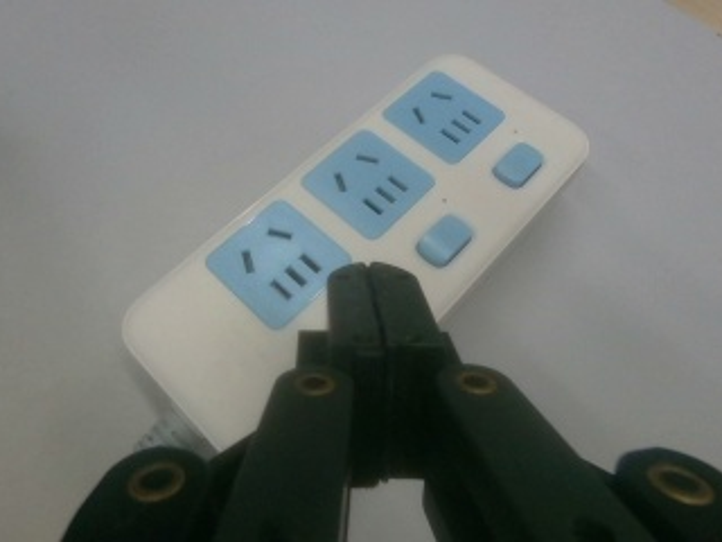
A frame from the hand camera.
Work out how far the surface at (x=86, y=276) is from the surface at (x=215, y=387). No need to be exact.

Just about 8 centimeters.

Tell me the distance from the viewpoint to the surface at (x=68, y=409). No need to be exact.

Roughly 16 centimeters.

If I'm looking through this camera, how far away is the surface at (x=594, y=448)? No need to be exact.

17 centimeters or so.

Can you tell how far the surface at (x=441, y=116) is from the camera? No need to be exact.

18 centimeters.

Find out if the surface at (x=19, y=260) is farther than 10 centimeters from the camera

Yes

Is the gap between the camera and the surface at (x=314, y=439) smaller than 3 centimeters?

No

